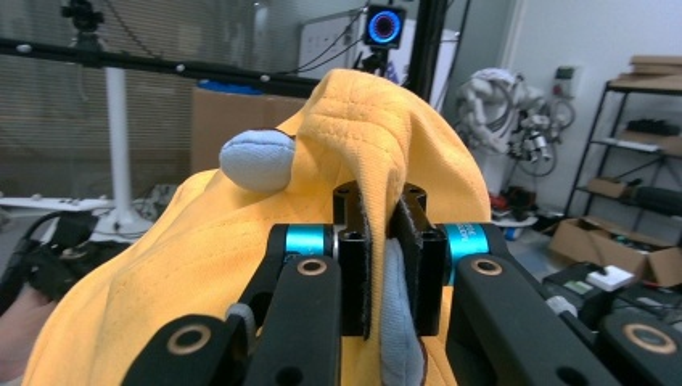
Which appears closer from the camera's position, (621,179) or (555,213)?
(621,179)

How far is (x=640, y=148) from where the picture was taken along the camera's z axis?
2.46 meters

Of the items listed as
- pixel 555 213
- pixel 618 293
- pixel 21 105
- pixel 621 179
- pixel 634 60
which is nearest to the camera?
pixel 618 293

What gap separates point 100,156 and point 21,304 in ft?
7.54

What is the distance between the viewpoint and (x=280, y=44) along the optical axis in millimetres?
2477

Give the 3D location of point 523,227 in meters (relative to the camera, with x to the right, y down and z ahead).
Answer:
(1.503, 0.290, 2.871)

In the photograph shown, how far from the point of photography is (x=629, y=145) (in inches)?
98.90

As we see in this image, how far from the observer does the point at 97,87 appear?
7.005 feet

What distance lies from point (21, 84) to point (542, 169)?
12.751 feet

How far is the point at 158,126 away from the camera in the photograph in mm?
2289

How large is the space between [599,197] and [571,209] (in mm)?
234

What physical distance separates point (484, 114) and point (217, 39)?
202.7cm

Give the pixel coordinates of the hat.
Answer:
(200, 266)

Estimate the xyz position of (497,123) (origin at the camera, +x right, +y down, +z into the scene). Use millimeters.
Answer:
(1259, -558, 2803)

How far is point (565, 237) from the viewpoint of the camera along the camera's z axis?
7.655 feet

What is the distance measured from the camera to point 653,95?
257.9cm

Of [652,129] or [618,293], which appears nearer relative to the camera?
[618,293]

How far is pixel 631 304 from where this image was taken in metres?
1.35
